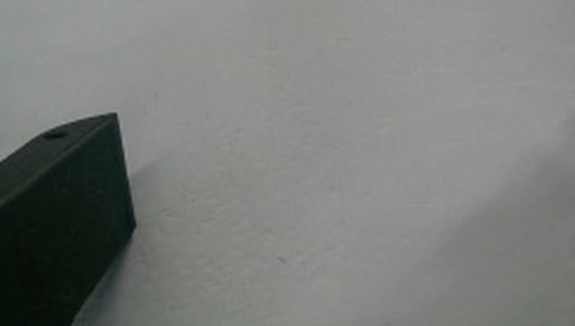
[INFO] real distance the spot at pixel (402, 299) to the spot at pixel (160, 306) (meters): 0.044
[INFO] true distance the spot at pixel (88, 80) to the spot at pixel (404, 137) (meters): 0.069
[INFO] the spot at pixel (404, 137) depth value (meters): 0.103
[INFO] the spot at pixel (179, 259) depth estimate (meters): 0.098
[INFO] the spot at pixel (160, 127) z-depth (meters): 0.108
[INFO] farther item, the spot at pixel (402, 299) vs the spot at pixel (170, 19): spot at pixel (170, 19)
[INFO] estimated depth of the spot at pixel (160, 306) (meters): 0.095
